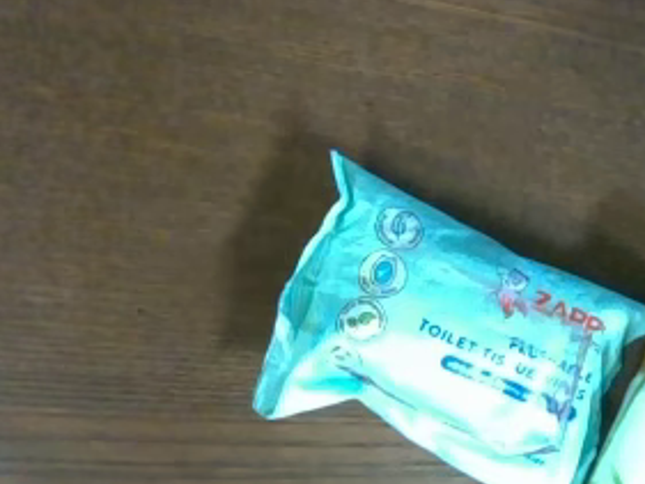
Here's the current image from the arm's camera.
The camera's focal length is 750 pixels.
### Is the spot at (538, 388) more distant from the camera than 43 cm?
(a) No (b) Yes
(a)

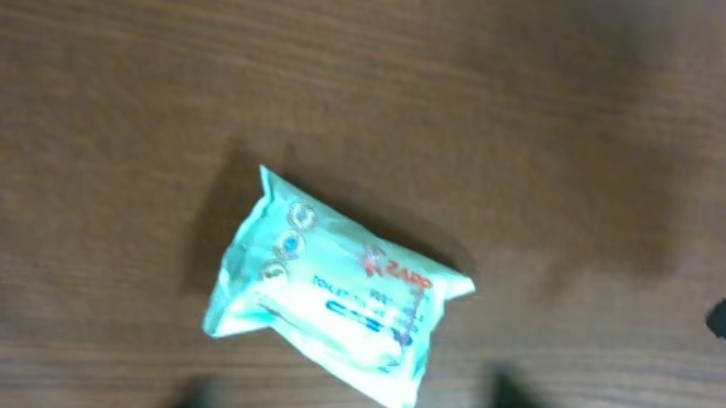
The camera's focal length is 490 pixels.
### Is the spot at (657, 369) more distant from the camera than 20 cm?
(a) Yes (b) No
(a)

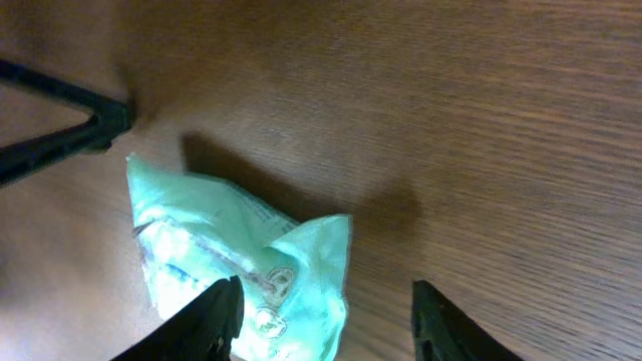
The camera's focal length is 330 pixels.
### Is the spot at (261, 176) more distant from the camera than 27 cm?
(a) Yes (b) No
(b)

